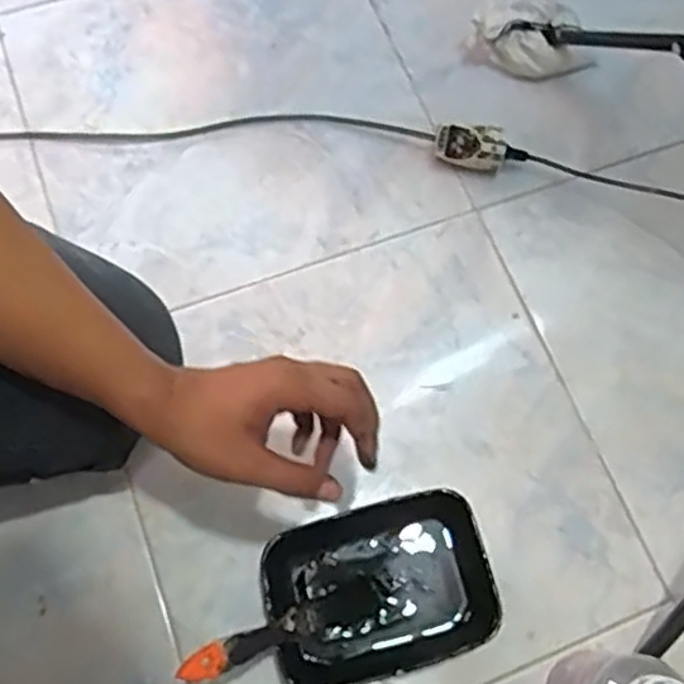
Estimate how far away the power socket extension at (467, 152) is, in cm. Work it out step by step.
Edge pixels: (433, 141), (507, 154)
Real size ~ 7.5 cm
Apparent size = sqrt((507 - 433)**2 + (154 - 141)**2) = 75 px
Focal length ~ 800 px
Depth = focal length * real size / apparent size = 800 * 7.5 / 75 = 80.0 cm
